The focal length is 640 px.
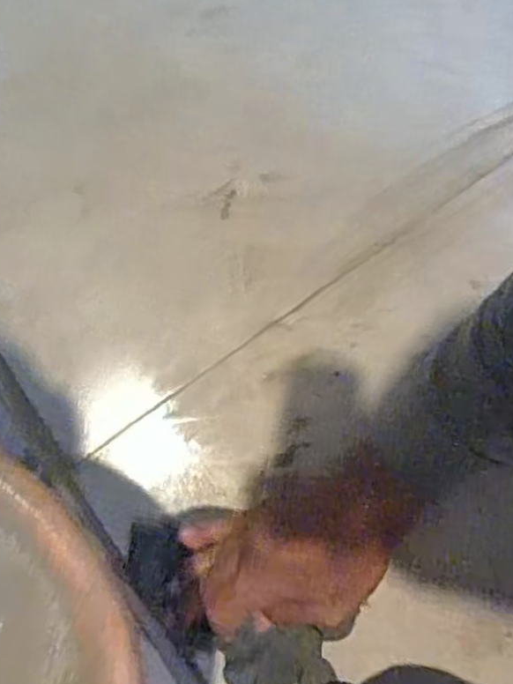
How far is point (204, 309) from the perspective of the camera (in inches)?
19.35

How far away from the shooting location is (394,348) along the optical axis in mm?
487

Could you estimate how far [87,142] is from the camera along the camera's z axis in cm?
50.2

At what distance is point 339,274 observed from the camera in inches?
19.60

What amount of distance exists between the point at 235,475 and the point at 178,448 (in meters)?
0.046

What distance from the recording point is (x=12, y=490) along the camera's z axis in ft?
0.829

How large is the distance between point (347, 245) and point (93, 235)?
0.654 feet

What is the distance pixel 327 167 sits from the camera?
1.693ft

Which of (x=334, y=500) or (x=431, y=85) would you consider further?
(x=431, y=85)

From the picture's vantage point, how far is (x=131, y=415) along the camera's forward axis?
472mm

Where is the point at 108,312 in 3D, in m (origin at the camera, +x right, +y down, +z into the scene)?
(-0.114, -0.023, 0.485)

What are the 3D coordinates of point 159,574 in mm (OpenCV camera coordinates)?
(-64, 152, 428)

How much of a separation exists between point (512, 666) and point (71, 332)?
0.382 meters

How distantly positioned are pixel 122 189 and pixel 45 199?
62 millimetres

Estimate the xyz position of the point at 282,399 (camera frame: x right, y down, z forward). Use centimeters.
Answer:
(1.8, 4.1, 47.5)

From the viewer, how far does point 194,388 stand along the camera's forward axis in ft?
1.558

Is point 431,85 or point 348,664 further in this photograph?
point 431,85

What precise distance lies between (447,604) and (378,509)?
0.076m

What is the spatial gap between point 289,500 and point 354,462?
0.053m

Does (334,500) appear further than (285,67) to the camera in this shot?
No

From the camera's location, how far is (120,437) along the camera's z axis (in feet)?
1.543
